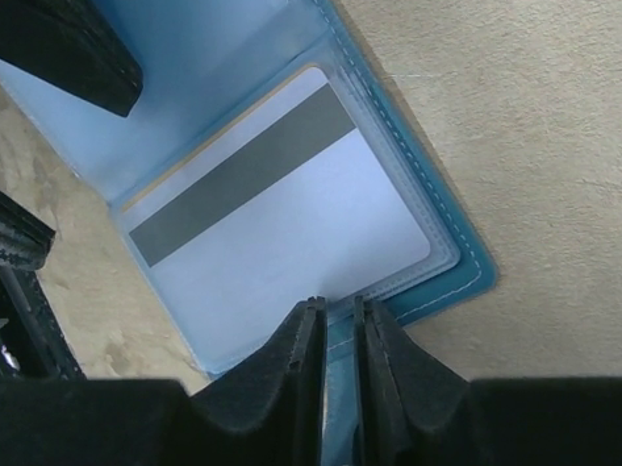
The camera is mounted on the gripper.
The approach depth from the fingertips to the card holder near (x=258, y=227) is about 0.025 m.
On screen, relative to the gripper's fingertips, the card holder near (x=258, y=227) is higher.
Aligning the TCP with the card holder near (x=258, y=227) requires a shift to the left.
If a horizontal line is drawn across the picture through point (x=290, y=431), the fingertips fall above it.
